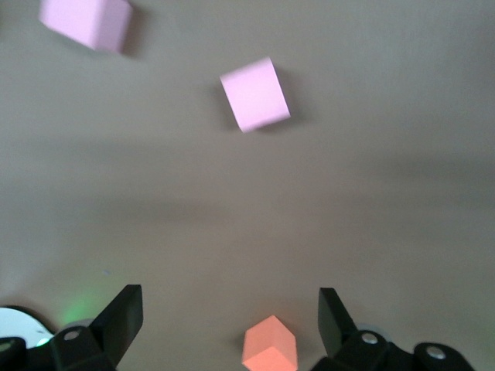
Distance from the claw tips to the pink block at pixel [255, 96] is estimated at 239 mm.
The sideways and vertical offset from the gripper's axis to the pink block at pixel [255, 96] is 16 mm right and 150 mm up.
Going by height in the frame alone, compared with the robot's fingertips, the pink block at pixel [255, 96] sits higher.
